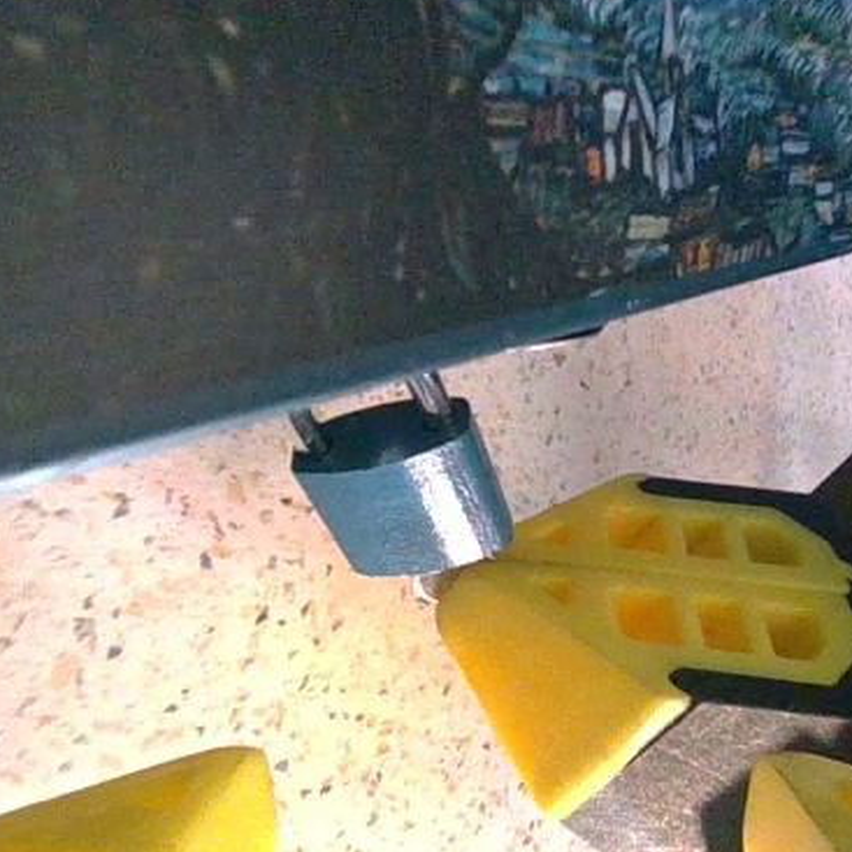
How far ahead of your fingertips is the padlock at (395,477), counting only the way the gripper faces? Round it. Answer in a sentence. Depth-wise, along the approach, the padlock at (395,477) lies in front of the fingers by 0.02 m.
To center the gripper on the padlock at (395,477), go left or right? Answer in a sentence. To grasp the padlock at (395,477), the jaws have to slide left.
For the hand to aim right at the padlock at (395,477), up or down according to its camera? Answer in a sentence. The gripper, to aim squarely at the padlock at (395,477), must move in the image up.
